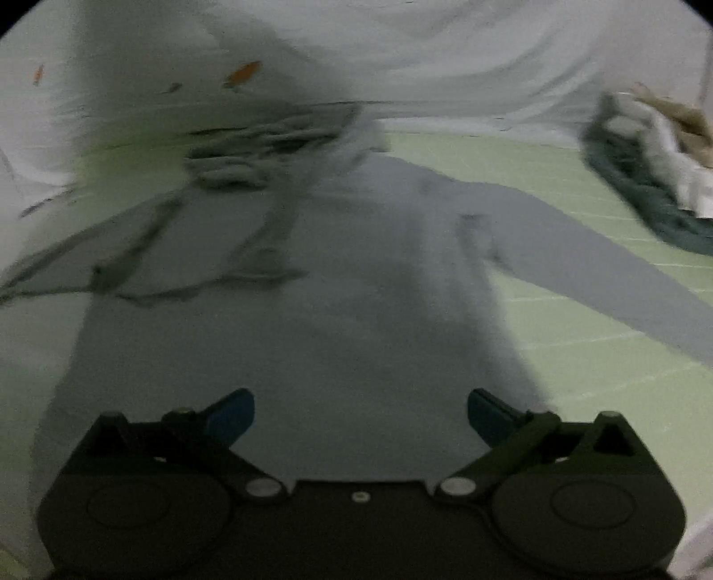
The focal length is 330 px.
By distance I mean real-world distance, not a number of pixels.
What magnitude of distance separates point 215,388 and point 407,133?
0.482m

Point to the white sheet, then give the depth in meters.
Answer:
(446,67), 0.401 meters

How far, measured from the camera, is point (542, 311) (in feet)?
0.821

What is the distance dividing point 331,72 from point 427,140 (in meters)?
0.184

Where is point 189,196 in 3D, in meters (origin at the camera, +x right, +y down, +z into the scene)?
(-0.220, -0.144, 0.357)

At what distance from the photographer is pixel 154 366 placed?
0.209 meters

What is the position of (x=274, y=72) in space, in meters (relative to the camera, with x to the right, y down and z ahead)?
(-0.135, -0.356, 0.387)

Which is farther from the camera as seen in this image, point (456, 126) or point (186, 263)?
point (456, 126)

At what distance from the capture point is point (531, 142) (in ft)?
1.666

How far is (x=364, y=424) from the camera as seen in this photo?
0.614 ft

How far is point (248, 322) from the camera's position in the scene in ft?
0.766

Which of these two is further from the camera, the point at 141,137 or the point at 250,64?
the point at 141,137

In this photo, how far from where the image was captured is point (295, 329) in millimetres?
230

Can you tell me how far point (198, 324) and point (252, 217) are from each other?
0.436 ft

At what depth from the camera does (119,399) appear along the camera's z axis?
19.0 cm

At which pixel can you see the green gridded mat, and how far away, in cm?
[602, 357], 21.9 cm

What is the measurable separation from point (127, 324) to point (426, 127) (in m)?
0.518

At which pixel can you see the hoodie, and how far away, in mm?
(312, 312), 239 mm

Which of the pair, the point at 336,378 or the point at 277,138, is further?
the point at 277,138

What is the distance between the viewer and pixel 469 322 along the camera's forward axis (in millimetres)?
238
